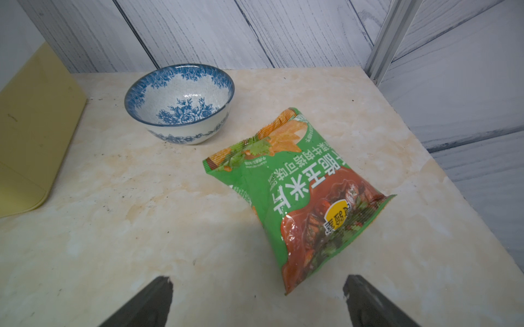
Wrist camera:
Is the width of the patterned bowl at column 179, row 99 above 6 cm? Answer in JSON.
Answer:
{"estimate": true}
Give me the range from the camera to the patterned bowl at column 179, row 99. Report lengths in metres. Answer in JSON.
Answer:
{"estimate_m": 0.249}
